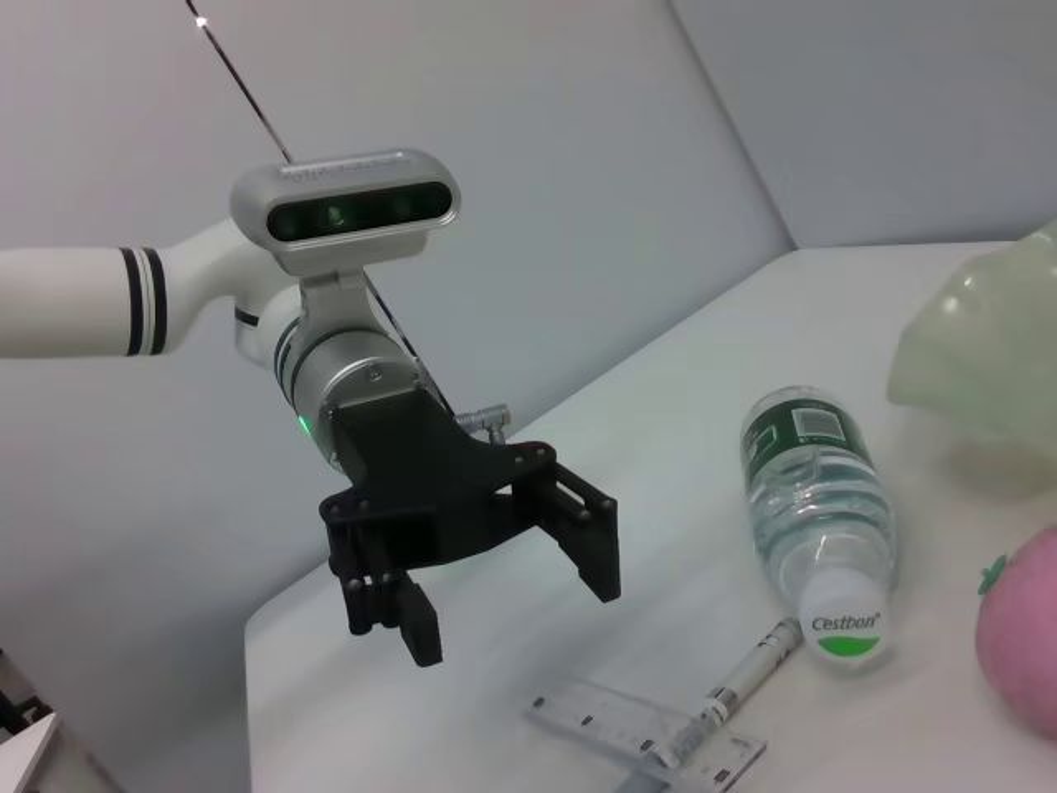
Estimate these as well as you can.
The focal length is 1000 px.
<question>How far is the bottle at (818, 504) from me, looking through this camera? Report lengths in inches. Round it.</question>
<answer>approx. 16in</answer>
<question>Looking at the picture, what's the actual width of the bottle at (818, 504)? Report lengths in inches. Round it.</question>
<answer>approx. 2in</answer>
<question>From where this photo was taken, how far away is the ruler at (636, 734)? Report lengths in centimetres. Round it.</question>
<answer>approx. 41cm</answer>
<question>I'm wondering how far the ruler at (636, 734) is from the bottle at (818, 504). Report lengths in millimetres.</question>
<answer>approx. 119mm</answer>
